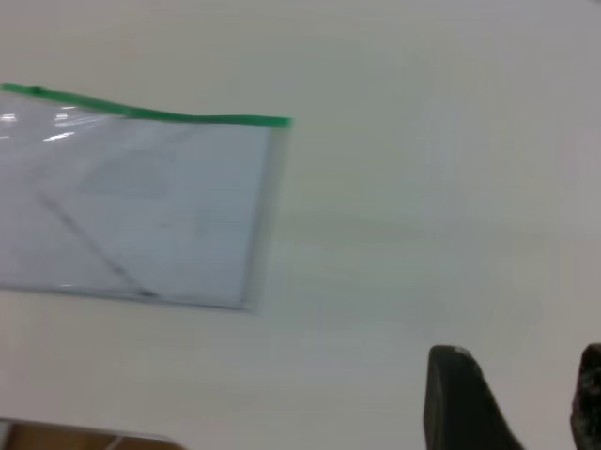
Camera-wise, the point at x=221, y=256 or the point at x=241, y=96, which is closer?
The point at x=221, y=256

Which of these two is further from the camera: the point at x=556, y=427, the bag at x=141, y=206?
The bag at x=141, y=206

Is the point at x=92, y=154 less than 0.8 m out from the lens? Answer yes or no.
Yes

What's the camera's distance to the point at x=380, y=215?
Approximately 0.560 m

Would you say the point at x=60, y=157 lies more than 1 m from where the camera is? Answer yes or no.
No

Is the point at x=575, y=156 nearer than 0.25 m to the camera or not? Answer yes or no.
No

